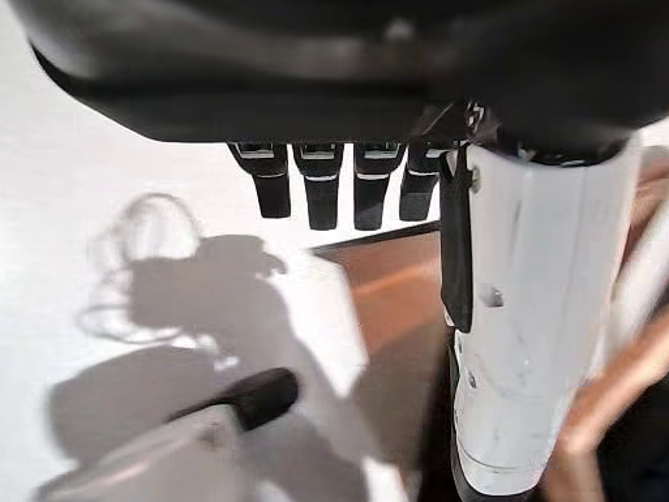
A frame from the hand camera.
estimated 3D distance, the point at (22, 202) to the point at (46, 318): 13.8 cm
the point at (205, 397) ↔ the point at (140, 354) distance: 9.7 cm
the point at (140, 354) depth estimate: 52.6 cm
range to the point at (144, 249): 53.9 cm
